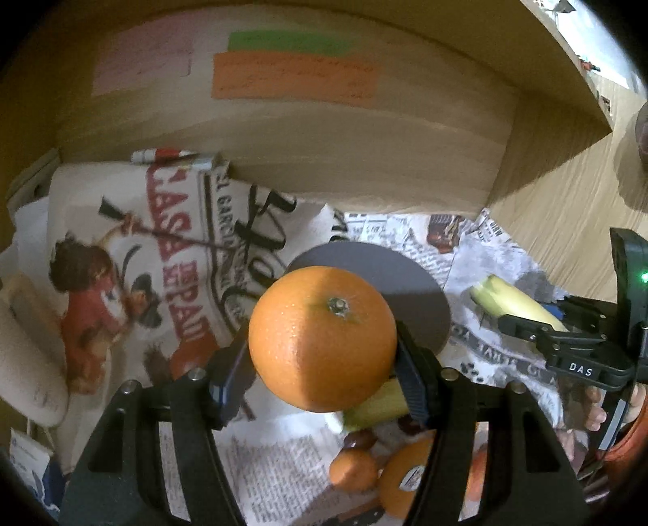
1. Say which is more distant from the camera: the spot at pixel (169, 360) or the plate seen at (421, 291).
the plate seen at (421, 291)
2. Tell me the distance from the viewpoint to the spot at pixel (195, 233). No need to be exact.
8 inches
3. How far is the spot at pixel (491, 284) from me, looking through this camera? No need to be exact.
8 inches
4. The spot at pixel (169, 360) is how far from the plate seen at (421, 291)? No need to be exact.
12 inches
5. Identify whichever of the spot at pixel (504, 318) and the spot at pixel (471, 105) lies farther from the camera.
the spot at pixel (471, 105)
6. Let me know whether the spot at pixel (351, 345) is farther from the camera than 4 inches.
no
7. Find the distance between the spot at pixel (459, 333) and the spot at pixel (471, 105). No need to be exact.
14 inches
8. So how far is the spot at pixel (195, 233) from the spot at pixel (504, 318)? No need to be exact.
11 inches
